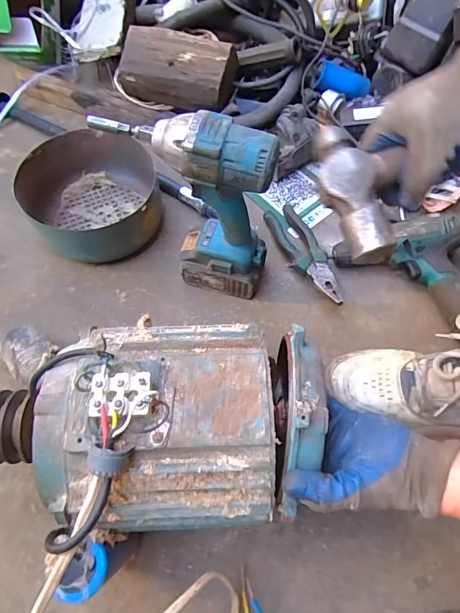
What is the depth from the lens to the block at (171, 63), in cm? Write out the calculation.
Edges: (120, 57), (234, 83)
Actual size parallel to the image plane ≈ 20.0 cm
Apparent size = √((234 - 120)² + (83 - 57)²) = 117 px
Focal length ≈ 390 px
Depth = focal length × actual size / apparent size = 390 × 20.0 / 117 = 66.7 cm
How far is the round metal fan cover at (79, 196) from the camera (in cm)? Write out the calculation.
Edges: (13, 194), (161, 194)
Actual size parallel to the image plane ≈ 21.9 cm
Apparent size = 161 - 13 = 148 px
Depth = focal length × actual size / apparent size = 390 × 21.9 / 148 = 57.7 cm
